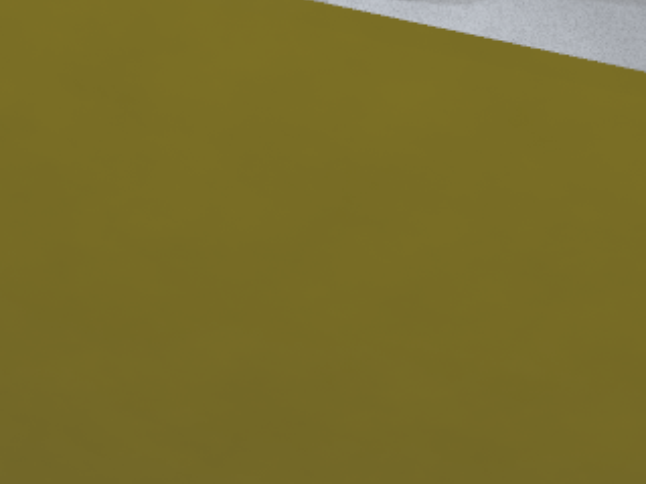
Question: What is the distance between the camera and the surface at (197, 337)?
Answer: Roughly 97.8 cm from the viewpoint.

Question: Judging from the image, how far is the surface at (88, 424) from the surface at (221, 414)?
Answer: ~10.8 cm

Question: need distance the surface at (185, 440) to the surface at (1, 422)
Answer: Roughly 14.3 cm.

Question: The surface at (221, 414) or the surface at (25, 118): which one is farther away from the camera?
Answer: The surface at (221, 414) is further.

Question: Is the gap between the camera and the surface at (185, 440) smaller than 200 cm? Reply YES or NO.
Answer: YES

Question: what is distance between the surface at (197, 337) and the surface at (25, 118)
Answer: ~22.0 cm

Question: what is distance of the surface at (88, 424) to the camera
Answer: It's 108.0 cm away.

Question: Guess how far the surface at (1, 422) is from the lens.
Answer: 109.3 cm or so.

